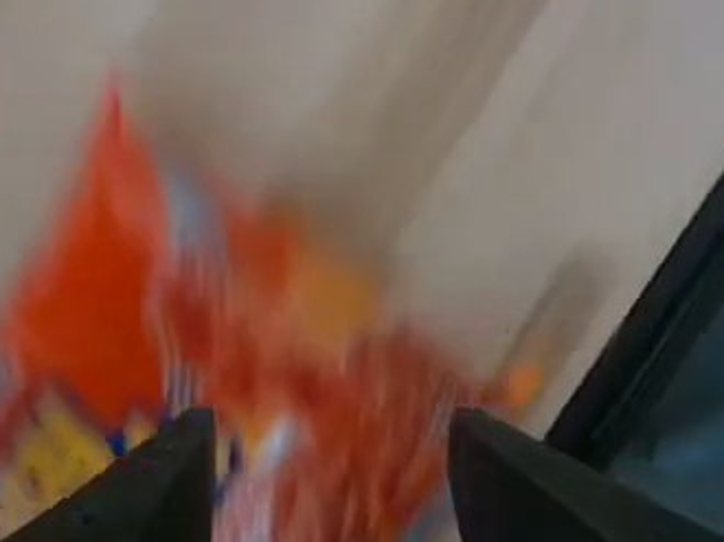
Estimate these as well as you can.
aim check on the red-orange packet at (330, 428), tolerance 40 mm
Reply YES or NO.
Answer:
YES.
Along the gripper's pointing direction, would the red-orange packet at (330, 428) lie beyond a 63 mm advance? Reply YES or NO.
Answer:
NO.
